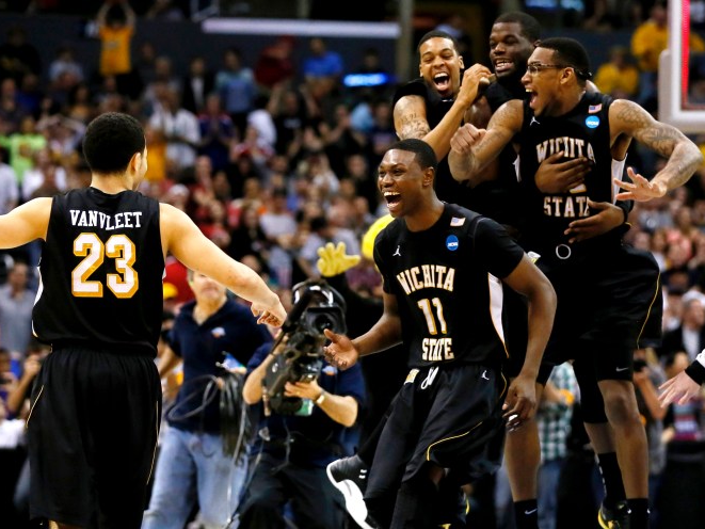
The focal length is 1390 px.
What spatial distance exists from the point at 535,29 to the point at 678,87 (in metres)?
1.60

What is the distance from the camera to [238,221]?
60.9 ft

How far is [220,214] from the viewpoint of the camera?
18.4 m

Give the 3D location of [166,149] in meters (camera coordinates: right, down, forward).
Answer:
(-2.84, -1.75, 21.26)

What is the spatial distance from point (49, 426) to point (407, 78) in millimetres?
18794

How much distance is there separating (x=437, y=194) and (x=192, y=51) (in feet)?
53.1

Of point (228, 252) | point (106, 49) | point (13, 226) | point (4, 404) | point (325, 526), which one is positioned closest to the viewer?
point (13, 226)

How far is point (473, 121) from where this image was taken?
9027 millimetres

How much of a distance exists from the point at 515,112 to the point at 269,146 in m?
13.9

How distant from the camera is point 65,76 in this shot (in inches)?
883

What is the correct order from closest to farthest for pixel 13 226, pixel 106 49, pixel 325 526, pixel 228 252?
pixel 13 226, pixel 325 526, pixel 228 252, pixel 106 49

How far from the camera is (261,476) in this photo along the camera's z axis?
1048 cm

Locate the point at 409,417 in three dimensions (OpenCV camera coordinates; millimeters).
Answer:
(323, 876, 7948)

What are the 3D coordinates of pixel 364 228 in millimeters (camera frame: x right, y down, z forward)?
(162, -495, 19234)

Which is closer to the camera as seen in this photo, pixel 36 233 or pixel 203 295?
pixel 36 233

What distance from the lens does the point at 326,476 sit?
10.5 metres

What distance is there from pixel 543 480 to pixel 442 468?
6.82 meters

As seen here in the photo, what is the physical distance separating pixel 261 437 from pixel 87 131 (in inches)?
152

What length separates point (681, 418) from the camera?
1554cm

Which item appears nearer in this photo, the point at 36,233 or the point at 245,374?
the point at 36,233

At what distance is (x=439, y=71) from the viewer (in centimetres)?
894

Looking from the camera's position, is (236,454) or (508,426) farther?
(236,454)

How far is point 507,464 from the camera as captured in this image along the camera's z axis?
889cm
